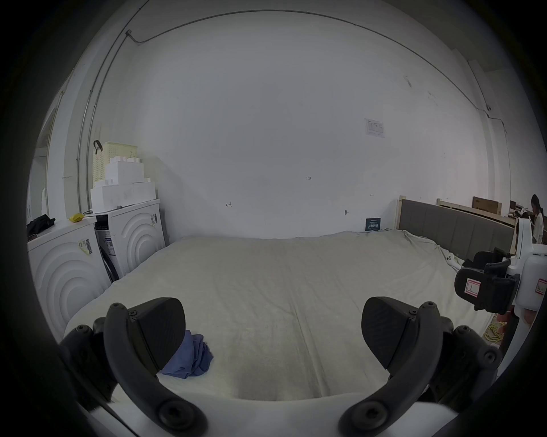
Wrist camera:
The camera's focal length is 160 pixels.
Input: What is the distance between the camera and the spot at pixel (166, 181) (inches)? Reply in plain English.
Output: The depth of the spot at pixel (166, 181) is 47.5 inches.
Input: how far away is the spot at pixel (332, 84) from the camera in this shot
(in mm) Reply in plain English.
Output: From the lens, the spot at pixel (332, 84) is about 1072 millimeters away.
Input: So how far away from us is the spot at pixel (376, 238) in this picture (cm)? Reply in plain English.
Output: The distance between the lens and the spot at pixel (376, 238) is 109.0 centimeters.
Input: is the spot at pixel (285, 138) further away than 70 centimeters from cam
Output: Yep.
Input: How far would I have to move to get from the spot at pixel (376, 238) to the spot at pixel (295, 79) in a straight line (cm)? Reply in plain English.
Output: The straight-line distance between the spot at pixel (376, 238) and the spot at pixel (295, 79) is 150.3 centimeters.
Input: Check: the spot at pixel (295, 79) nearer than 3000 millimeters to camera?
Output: Yep.
